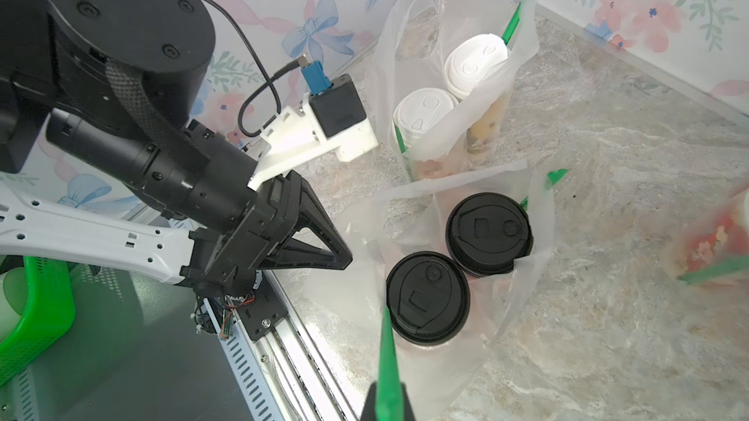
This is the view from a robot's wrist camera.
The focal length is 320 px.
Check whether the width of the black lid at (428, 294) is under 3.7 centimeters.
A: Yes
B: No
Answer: B
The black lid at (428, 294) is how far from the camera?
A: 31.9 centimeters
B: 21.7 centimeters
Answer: A
